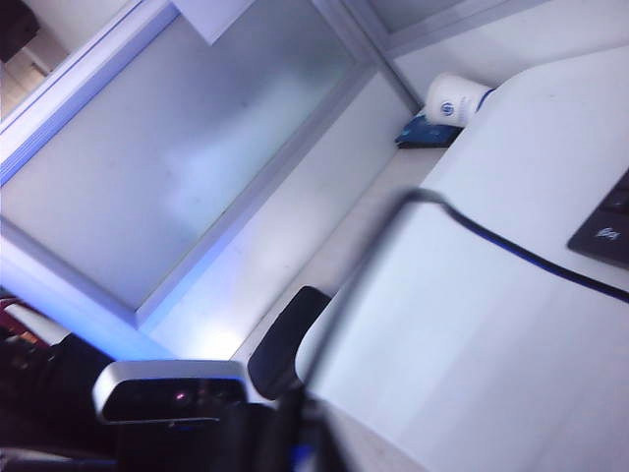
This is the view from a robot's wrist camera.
Would the gripper still be short of the keyboard at [601, 238] after advancing 420 millimetres in the direction it points? Return a boolean.
False

For the keyboard at [601, 238], what's the left/right correction for the gripper? (Unit: millimeters) No need to be exact.
right: 198

